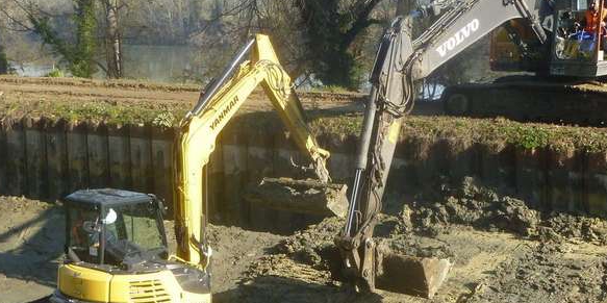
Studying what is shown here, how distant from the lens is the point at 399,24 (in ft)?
30.2

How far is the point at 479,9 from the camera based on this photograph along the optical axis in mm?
10670

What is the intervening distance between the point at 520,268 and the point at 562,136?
2.83 m

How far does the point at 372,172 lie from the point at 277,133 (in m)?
5.71

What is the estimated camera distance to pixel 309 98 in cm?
1769

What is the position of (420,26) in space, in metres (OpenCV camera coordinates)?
(1.48, -1.58, 10.98)

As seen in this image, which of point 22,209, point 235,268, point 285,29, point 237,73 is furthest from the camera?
point 285,29

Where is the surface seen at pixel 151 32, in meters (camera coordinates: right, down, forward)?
(-5.55, -4.33, 31.68)

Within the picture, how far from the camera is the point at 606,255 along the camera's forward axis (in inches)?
422

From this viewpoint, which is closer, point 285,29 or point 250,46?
point 250,46

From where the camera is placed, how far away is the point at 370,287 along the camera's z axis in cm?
892

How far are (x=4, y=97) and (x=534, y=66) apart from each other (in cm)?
1083

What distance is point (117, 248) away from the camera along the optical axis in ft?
26.9

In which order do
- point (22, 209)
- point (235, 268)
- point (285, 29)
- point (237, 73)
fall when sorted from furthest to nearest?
point (285, 29), point (22, 209), point (235, 268), point (237, 73)

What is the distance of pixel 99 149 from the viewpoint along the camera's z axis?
16015 millimetres

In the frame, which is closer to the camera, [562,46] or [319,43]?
[562,46]

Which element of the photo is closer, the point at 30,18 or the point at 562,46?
the point at 562,46

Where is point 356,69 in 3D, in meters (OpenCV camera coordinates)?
(1.63, -2.53, 26.68)

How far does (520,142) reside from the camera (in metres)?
12.5

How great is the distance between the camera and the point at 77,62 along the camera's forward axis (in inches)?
1189

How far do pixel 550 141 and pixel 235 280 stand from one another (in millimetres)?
4875

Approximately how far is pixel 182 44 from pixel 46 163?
2167 centimetres

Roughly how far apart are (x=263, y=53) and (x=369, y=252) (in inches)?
104
